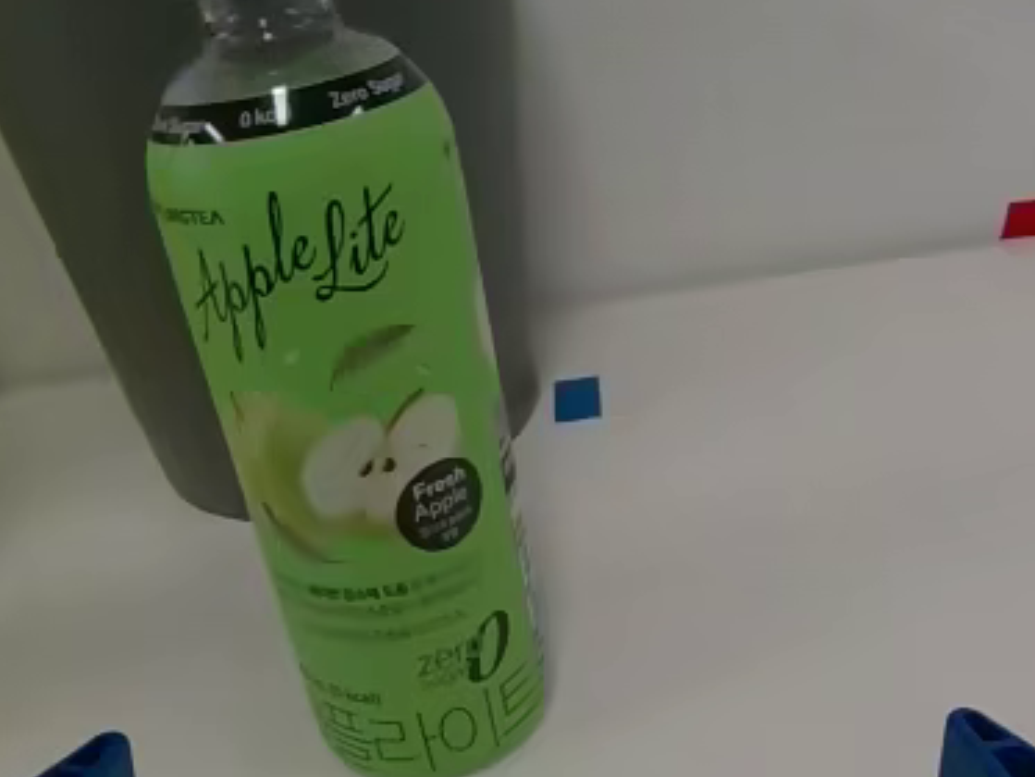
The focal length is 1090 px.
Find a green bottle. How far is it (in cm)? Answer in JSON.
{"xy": [314, 223], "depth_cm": 20.1}
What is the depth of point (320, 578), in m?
0.240
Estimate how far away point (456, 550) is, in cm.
24.2
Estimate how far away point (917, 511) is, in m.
0.344
